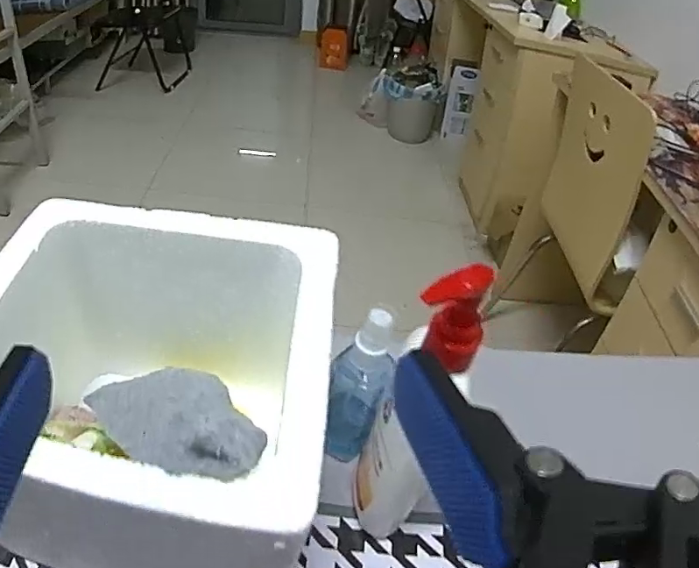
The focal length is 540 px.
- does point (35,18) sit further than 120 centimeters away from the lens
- yes
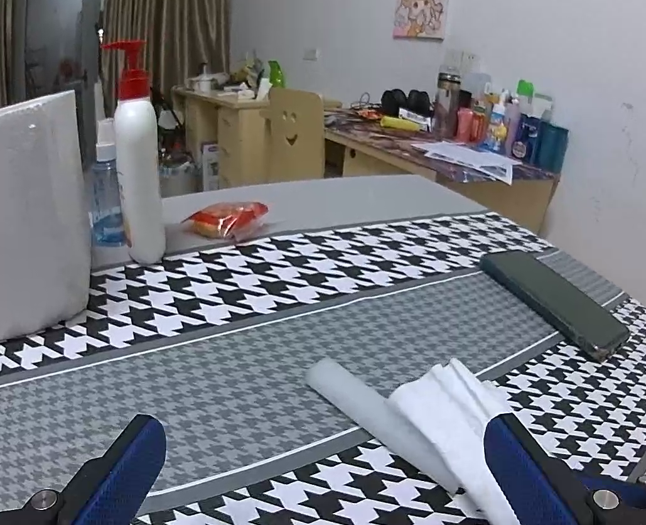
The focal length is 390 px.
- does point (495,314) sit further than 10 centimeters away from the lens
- yes
